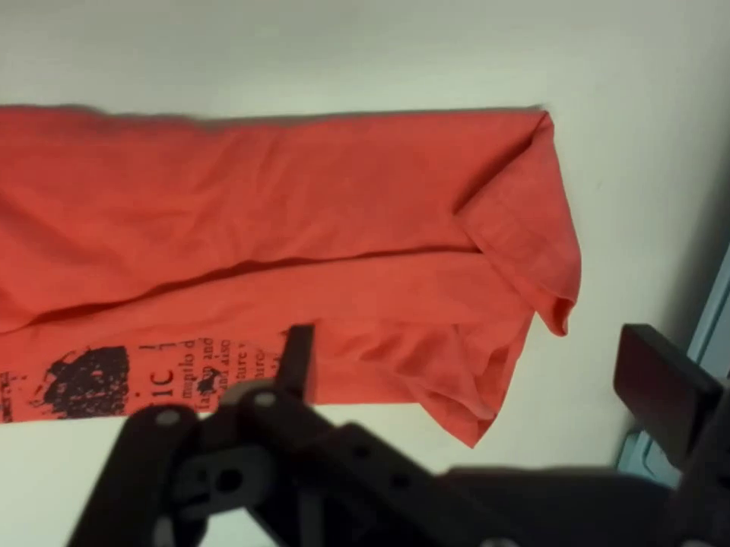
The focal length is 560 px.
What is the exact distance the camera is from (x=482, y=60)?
9.72 inches

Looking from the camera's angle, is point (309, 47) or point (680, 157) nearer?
point (309, 47)

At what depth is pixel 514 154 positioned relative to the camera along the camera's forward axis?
0.883 feet

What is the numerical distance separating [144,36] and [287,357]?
0.466 feet

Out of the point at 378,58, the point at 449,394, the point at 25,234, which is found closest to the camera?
the point at 25,234

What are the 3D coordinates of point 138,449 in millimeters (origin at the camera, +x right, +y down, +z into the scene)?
(-40, 31, 99)

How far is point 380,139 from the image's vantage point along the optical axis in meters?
0.246

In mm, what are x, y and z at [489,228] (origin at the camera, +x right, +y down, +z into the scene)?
(60, -22, 270)

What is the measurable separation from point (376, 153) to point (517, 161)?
6.9 centimetres

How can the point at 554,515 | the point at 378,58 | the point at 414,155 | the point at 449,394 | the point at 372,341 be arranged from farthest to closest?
1. the point at 449,394
2. the point at 372,341
3. the point at 414,155
4. the point at 378,58
5. the point at 554,515

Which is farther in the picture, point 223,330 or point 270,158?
point 223,330

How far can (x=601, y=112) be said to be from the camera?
0.279m

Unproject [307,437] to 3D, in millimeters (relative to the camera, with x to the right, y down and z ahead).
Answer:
(-10, 29, 97)

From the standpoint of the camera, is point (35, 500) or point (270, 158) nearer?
point (270, 158)

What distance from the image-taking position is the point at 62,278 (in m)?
0.221

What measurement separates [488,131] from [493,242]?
0.053m

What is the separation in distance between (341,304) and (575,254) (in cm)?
12.4

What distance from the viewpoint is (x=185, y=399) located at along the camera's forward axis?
27.5cm

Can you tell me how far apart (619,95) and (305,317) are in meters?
0.189

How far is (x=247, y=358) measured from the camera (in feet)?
0.900

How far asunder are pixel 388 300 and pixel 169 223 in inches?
4.30

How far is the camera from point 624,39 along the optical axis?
0.263 metres

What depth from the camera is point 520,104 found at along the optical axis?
26.4 centimetres
